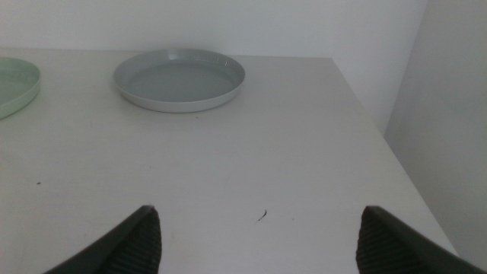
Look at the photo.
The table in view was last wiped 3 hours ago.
What distance along the pointing axis separates the jaws from the grey bowl near (180, 78)? No need to be exact.
Answer:
0.43 meters from the fingertips.
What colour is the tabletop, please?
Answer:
It is white.
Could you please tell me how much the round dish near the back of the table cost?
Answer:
I'm sorry, but I can't tell its price from the photo.
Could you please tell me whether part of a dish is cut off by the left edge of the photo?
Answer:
Yes, part of a dish is cut off at the left edge.
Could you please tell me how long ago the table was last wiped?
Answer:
3 hours ago.
Align with the grey bowl near (180, 78): left or right?
Answer:
Left, I think.
